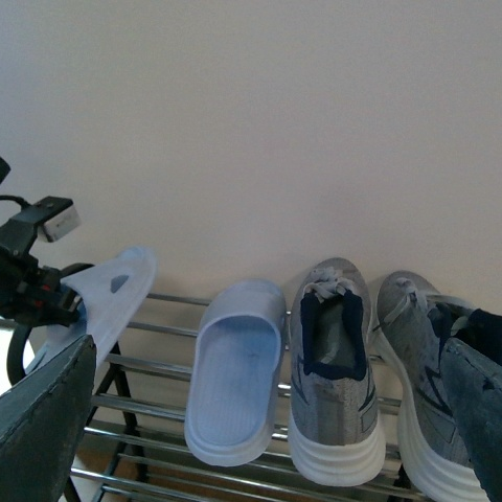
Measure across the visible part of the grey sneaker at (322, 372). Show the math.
True size ≈ 6.5 cm
Edges: (292, 372), (370, 372)
Size in pixels = 370 - 292 = 78 px
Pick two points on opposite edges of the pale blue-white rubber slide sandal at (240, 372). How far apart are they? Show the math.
True size ≈ 8.9 cm
Edges: (194, 366), (277, 377)
Size in pixels = sqrt((277 - 194)^2 + (377 - 366)^2) = 84 px
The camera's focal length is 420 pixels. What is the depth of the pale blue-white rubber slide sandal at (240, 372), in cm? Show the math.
Distance = focal length * true size / size in pixels = 420 * 8.9 / 84 = 44.5 cm
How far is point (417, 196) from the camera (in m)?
0.464
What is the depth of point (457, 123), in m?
0.418
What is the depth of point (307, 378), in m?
0.331
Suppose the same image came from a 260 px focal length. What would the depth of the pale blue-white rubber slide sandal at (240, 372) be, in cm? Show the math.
Distance = focal length * true size / size in pixels = 260 * 8.9 / 84 = 27.5 cm
